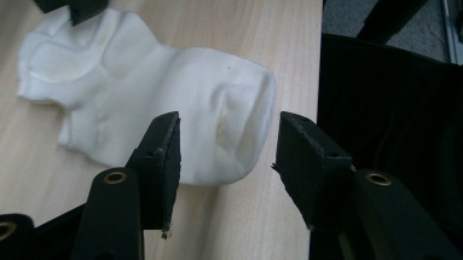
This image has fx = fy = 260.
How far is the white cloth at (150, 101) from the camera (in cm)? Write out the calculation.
True size: about 15.4 cm
Opposite edges: (20, 48), (262, 147)
Size in the image = sqrt((262 - 20)^2 + (147 - 48)^2) = 261 px
Distance = focal length * true size / size in the image = 260 * 15.4 / 261 = 15.3 cm
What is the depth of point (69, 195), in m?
0.15
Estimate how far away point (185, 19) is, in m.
0.19
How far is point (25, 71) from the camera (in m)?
0.15
